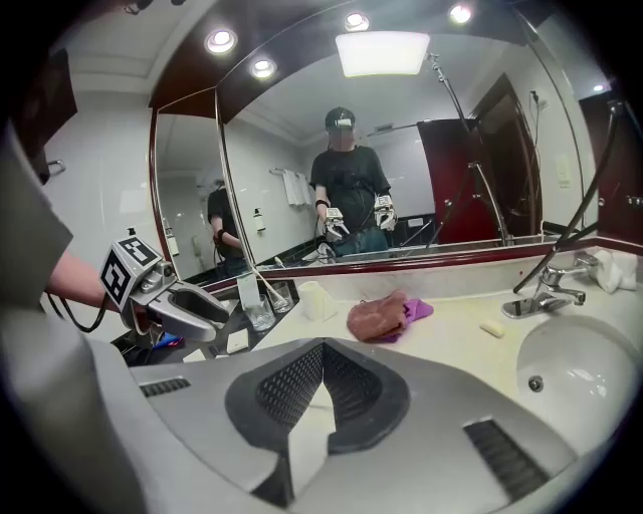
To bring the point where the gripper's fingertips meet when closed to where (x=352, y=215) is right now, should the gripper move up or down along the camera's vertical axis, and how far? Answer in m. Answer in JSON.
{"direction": "up", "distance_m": 0.362}

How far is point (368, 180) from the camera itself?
0.917 meters

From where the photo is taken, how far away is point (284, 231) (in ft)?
4.452

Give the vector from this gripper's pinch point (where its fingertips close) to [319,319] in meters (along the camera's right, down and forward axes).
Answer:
(-0.003, 0.126, 0.333)

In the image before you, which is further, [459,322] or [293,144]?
[293,144]

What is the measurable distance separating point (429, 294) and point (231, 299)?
774mm

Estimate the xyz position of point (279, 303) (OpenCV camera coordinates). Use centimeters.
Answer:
(-15.6, 15.6, 52.3)

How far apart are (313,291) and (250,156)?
125.2 cm

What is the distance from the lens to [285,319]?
476 mm

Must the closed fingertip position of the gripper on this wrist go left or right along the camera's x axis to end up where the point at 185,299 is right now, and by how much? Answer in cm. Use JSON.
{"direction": "left", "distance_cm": 22.2}

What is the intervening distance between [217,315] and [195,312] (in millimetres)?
44

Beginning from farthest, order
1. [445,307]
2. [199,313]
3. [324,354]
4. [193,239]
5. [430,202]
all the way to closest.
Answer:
[430,202] > [193,239] > [445,307] > [199,313] > [324,354]

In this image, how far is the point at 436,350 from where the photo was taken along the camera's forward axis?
0.232 m

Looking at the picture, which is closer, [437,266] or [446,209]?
[437,266]

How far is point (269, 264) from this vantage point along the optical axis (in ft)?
3.812

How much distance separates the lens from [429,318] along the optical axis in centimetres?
32.0

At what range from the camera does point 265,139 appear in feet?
3.839

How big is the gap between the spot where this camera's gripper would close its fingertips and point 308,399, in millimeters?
48

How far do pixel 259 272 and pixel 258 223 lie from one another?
546 mm

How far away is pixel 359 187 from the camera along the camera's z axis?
0.940m

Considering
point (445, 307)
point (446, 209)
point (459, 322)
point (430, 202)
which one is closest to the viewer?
point (459, 322)

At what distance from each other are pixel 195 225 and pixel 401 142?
2.941 m

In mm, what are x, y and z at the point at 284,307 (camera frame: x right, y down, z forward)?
(-138, 171, 525)

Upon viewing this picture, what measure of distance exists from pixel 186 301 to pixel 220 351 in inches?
10.39

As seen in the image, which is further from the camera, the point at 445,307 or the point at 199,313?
the point at 445,307

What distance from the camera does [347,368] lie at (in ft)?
0.246

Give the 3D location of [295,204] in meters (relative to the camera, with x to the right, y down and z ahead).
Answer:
(-0.278, -0.573, 1.476)
